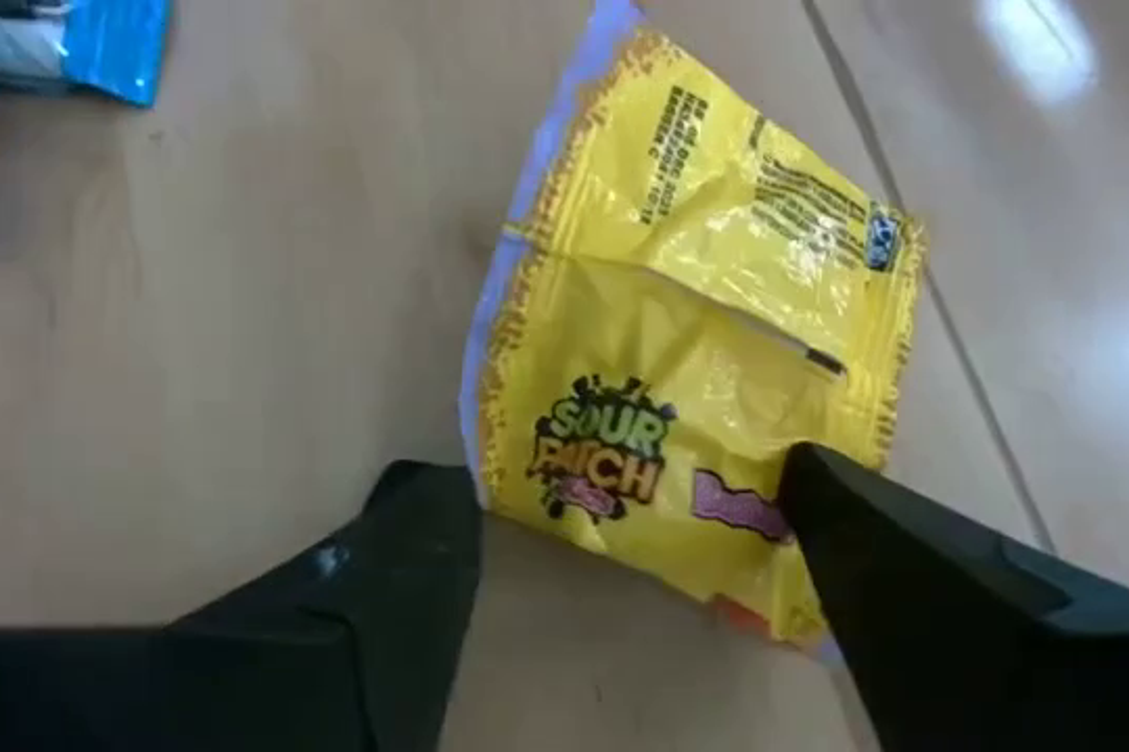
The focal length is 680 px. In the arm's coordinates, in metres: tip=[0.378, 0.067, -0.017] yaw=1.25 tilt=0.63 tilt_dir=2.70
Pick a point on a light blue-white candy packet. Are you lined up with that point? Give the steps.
Light blue-white candy packet: pixel (44, 44)
Spot straight below the gripper: (657, 488)
Gap right in the image ≈ -0.097 m
Gap up in the image ≈ 0.066 m
Image right, in the arm's axes = (cos(yaw), sin(yaw)) = (cos(1.25), sin(1.25)) = (0.315, 0.949)
Image up, in the arm's axes = (-sin(yaw), cos(yaw)) = (-0.949, 0.315)
Move = gap right × image right + gap up × image up = -0.097 × (0.315, 0.949) + 0.066 × (-0.949, 0.315) = (-0.093, -0.071) m
Goal = tip + move = (0.378, 0.067) + (-0.093, -0.071) = (0.285, -0.004) m
Distance to move = √((-0.093)² + (-0.071)²) = 0.117 m
Lined up (within 0.02 m)? 0.117 ≥ 0.02, so no
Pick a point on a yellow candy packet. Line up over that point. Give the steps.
Yellow candy packet: pixel (690, 331)
Spot straight below the gripper: (657, 488)
Gap right in the image ≈ 0.000 m
Gap up in the image ≈ 0.019 m
Image right, in the arm's axes = (cos(yaw), sin(yaw)) = (cos(1.25), sin(1.25)) = (0.315, 0.949)
Image up, in the arm's axes = (-sin(yaw), cos(yaw)) = (-0.949, 0.315)
Move = gap right × image right + gap up × image up = 0.000 × (0.315, 0.949) + 0.019 × (-0.949, 0.315) = (-0.018, 0.006) m
Goal = tip + move = (0.378, 0.067) + (-0.018, 0.006) = (0.360, 0.073) m
Distance to move = √((-0.018)² + 0.006²) = 0.019 m
Lined up before the move (within 0.02 m)? 0.019 < 0.02, so yes
